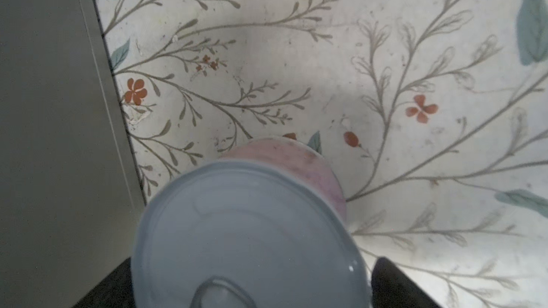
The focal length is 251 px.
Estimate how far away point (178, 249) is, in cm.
8.1
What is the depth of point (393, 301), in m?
0.085
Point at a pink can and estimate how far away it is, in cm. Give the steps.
Pixel: (250, 232)
Opposite edges: (134, 247), (357, 247)
Size in pixels = 357 − 134 = 223 px
Actual size ≈ 7.2 cm
Depth = focal length × actual size / size in pixels = 251 × 7.2 / 223 = 8.1 cm
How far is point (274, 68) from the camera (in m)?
0.129
